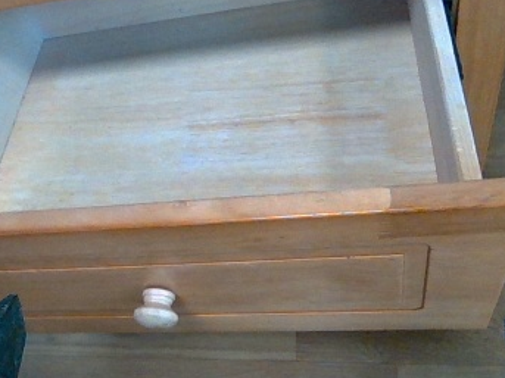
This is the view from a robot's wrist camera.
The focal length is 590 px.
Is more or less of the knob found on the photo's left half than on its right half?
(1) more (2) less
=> 1
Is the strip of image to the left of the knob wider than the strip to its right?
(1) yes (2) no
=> 2
